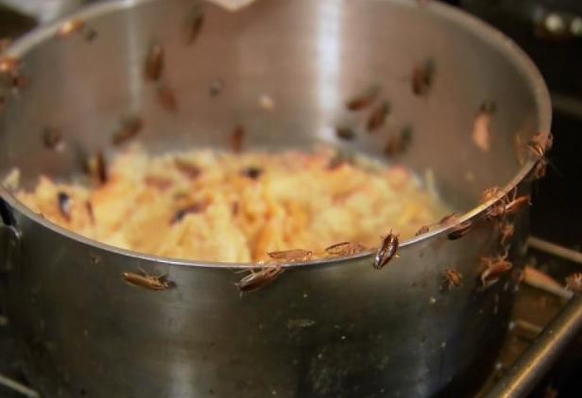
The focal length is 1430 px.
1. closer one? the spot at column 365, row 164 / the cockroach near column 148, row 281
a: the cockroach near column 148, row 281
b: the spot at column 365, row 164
a
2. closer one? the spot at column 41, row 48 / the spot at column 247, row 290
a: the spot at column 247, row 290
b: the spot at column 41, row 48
a
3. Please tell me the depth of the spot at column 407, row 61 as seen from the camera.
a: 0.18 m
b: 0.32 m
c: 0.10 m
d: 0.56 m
d
